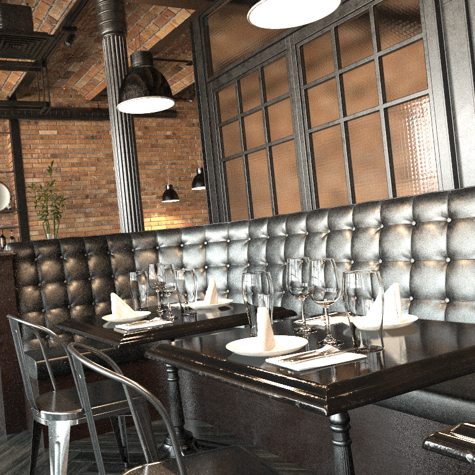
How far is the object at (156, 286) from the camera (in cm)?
273.7
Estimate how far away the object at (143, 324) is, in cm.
235.1
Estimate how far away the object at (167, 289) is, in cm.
246.0
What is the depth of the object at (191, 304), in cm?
297.6
